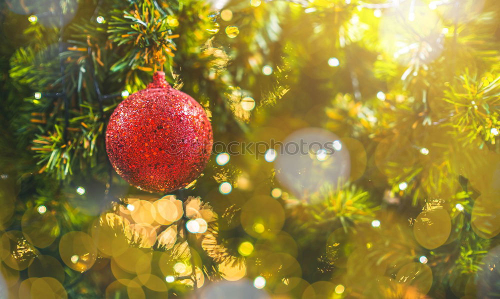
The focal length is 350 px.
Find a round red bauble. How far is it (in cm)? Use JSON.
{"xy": [159, 137], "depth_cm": 22.0}
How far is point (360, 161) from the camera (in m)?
0.292
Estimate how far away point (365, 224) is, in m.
0.281
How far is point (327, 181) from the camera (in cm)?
28.4
